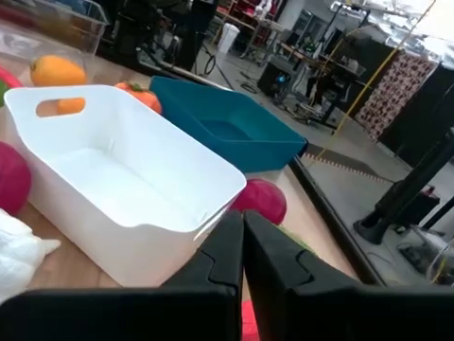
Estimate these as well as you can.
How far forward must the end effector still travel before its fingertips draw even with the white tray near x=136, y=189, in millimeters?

about 211 millimeters

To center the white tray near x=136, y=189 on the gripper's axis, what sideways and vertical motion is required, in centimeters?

9.1 centimeters to the left and 8.1 centimeters down

